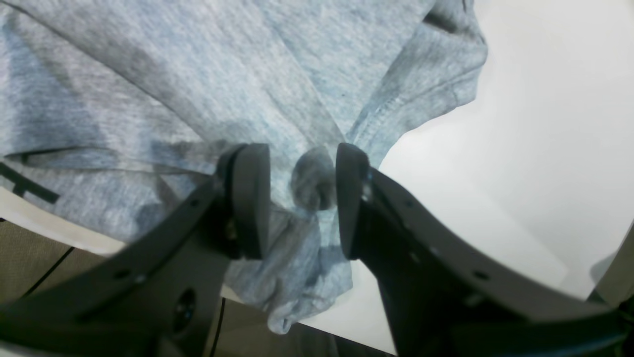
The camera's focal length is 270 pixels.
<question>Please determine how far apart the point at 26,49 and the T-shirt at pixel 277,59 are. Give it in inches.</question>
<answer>Approx. 3.9 inches</answer>
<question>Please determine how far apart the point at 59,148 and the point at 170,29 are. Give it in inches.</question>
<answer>Approx. 2.8 inches</answer>
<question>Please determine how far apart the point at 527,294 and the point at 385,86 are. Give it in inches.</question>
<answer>Approx. 4.6 inches</answer>
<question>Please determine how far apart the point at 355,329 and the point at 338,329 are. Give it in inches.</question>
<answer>Approx. 0.7 inches</answer>
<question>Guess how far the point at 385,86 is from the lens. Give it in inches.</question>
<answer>Approx. 5.6 inches</answer>
